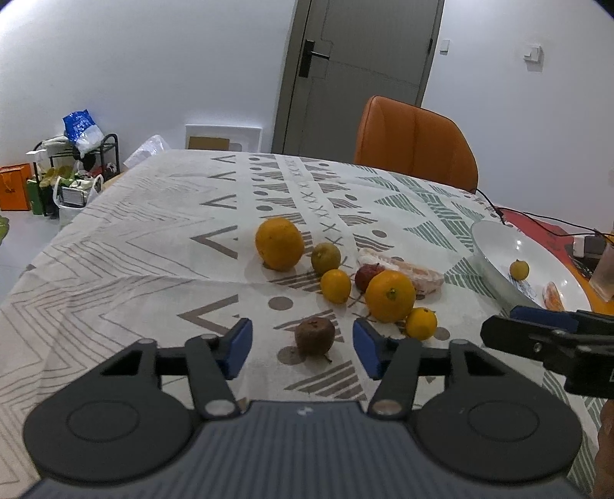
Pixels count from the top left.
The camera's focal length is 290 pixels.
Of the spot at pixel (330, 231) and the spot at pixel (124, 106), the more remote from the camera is the spot at pixel (124, 106).
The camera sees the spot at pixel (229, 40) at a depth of 118 cm.
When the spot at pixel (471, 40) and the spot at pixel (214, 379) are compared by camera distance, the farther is the spot at pixel (471, 40).
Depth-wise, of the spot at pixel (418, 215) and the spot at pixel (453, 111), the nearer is the spot at pixel (418, 215).
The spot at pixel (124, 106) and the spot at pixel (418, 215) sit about 173 cm from each other.
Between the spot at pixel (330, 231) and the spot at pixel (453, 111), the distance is 143 cm.
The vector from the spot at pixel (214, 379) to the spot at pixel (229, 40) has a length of 168 cm.
